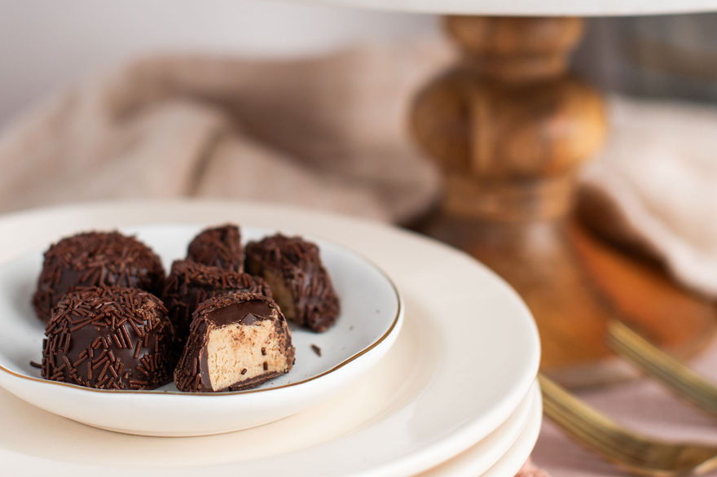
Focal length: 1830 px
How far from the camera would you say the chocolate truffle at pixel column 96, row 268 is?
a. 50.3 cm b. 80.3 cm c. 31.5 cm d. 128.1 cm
a.
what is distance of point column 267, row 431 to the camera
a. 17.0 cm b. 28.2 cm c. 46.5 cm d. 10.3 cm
c.
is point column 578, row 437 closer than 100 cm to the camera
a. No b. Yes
b.
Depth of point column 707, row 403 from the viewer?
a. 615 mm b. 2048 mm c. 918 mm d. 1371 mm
a.
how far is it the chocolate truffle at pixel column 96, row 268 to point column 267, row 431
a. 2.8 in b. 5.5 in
a.
